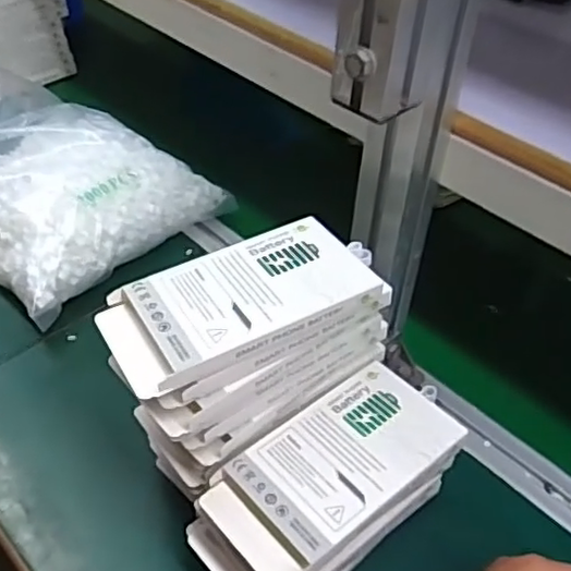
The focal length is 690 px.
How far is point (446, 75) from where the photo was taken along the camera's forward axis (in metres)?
0.425

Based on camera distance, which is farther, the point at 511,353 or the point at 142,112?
the point at 142,112

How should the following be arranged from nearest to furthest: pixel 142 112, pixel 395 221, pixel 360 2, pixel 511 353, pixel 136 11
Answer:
pixel 360 2 → pixel 395 221 → pixel 136 11 → pixel 511 353 → pixel 142 112

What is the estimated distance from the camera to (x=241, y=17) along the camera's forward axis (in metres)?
0.550

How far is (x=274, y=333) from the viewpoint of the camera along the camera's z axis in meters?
0.377

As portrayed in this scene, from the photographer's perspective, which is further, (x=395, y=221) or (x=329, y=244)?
(x=395, y=221)

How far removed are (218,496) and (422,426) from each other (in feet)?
0.434

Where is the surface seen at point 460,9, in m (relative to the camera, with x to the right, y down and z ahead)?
(0.097, -0.154, 0.393)

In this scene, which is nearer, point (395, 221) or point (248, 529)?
point (248, 529)

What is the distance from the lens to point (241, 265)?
1.360 feet

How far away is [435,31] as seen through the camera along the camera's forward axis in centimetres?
38.9

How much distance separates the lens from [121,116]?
0.953 m

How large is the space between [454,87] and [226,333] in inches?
8.29

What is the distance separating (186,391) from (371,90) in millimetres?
195

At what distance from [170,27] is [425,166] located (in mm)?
291

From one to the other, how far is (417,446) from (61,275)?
1.083 feet

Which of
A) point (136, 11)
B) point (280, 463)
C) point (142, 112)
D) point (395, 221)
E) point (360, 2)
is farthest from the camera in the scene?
point (142, 112)

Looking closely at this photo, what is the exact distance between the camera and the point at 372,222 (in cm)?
49.7

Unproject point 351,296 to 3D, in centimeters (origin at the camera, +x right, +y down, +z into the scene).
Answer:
(3.7, 0.7, 39.7)

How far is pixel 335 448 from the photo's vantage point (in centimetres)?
42.0

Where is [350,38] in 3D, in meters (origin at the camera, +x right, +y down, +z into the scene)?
(0.035, -0.135, 0.381)

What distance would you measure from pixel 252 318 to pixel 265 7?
58.6cm

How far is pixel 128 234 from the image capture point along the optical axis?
0.625m
